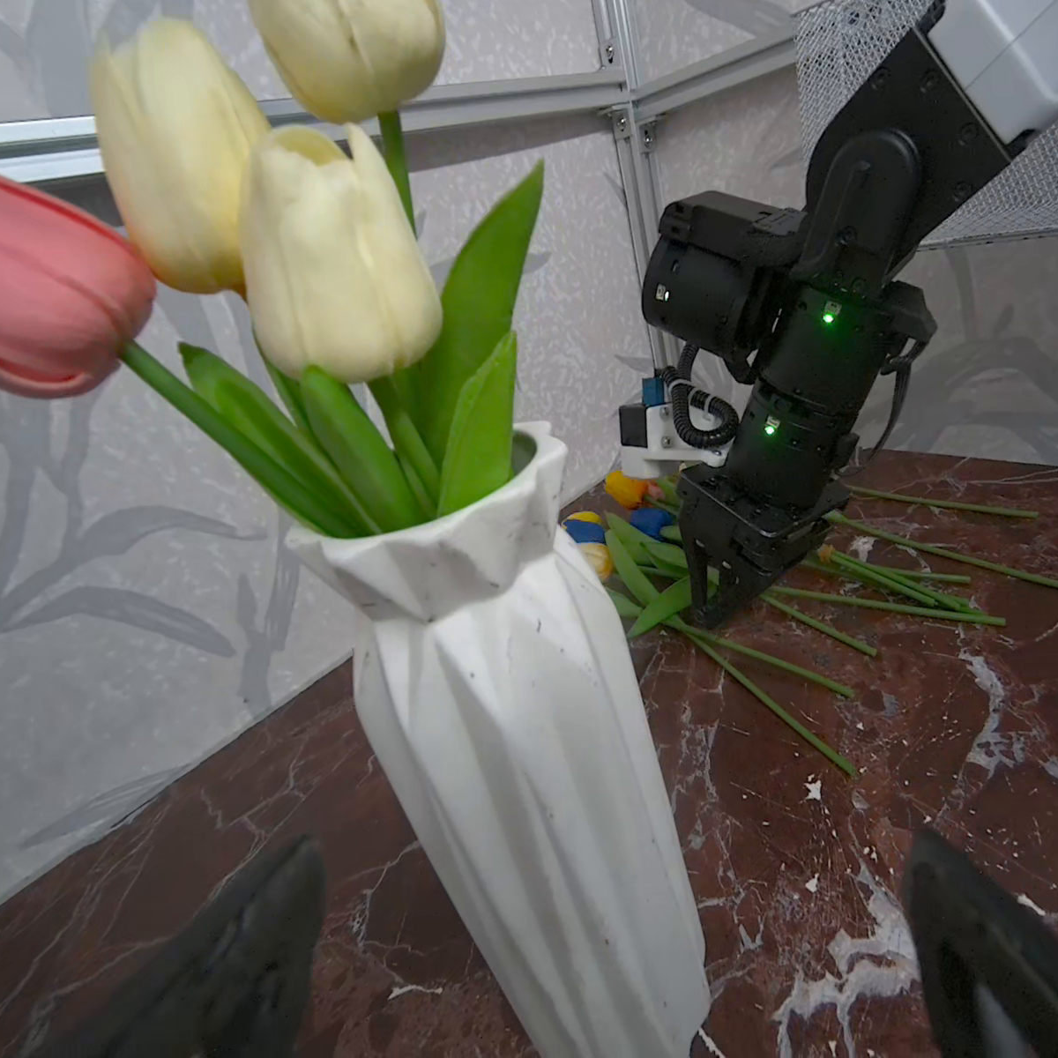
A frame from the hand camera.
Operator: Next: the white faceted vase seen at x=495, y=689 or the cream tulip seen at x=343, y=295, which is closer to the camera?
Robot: It looks like the cream tulip is nearer.
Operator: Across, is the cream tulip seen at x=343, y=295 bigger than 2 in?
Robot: Nope
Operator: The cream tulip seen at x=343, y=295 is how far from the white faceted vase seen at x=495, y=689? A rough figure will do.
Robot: Just about 3 in.
